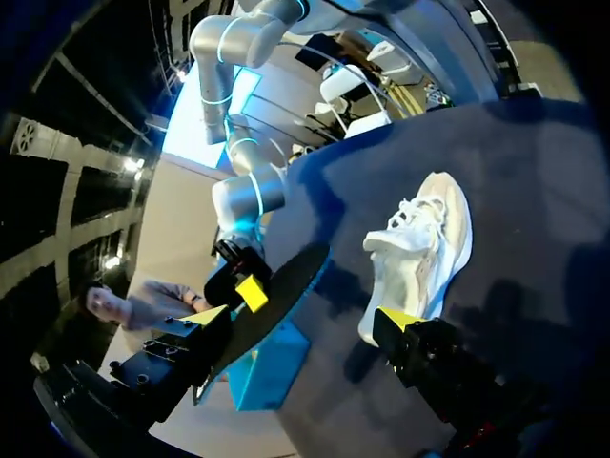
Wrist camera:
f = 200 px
How far does the camera sit from the spot at pixel <416, 334>? Roughly is fine. Tell me briefly.
Approximately 6 centimeters.
How far does the camera sit from the insole at <276, 296>? Roughly is fine. Tell me briefly.
Approximately 19 centimeters.
How far does the camera sit from the spot at pixel <333, 334>? Roughly is fine. Tell me briefly.
Approximately 43 centimeters.
How far does the camera sit from the spot at pixel <180, 255>? Roughly is fine. Tell me briefly.
Approximately 219 centimeters.
How far does the camera sit from the spot at pixel <400, 219>? Roughly is fine. Tell me briefly.
Approximately 26 centimeters.
How far does the camera sit from the spot at pixel <457, 252>? Roughly is fine. Tell me briefly.
Approximately 22 centimeters.
